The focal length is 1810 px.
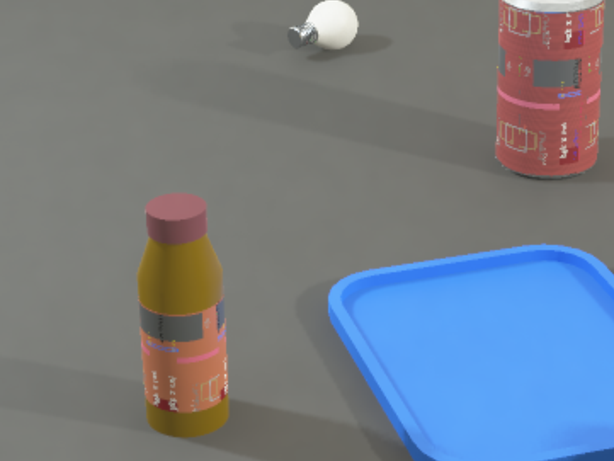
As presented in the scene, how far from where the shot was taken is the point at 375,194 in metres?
1.166

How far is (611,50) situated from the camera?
54.26 inches

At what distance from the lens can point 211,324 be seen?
2.955ft

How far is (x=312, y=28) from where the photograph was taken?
1.366 meters

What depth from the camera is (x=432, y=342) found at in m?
0.996

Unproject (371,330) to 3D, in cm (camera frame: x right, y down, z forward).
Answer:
(3.6, 5.5, 100.8)

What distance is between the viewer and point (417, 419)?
3.049ft

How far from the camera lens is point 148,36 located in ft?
4.681

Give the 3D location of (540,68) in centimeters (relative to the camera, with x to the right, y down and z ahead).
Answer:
(14.7, -10.2, 114.0)

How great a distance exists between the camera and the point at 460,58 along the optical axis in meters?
1.370

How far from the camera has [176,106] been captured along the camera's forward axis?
130.1 centimetres
